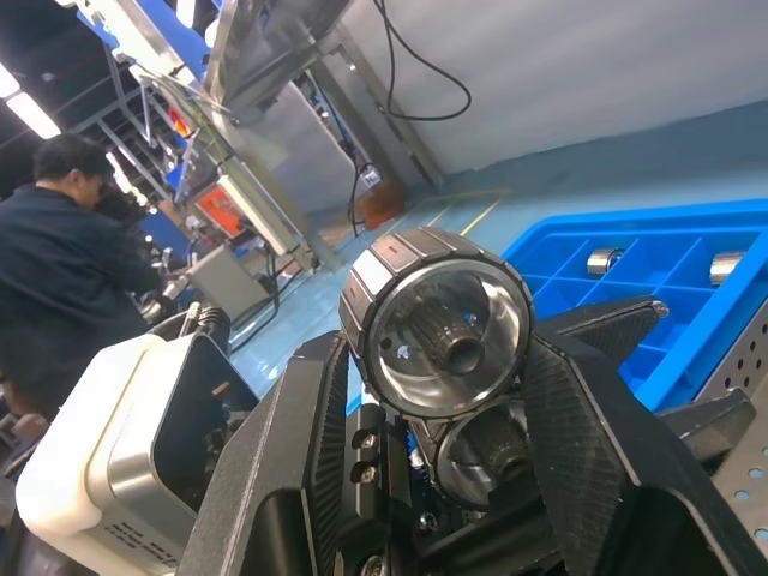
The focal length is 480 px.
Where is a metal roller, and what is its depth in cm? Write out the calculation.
Pixel: (436, 312)
Endpoints: (347, 279), (516, 372)
Apparent size = sqrt((516 - 347)^2 + (372 - 279)^2) = 193 px
Actual size ≈ 3.8 cm
Distance = focal length * actual size / apparent size = 480 * 3.8 / 193 = 9.5 cm
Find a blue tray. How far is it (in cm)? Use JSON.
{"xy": [670, 245], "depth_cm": 36.5}
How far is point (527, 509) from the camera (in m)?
0.102
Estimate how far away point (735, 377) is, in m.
0.265
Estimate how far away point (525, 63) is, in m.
0.721
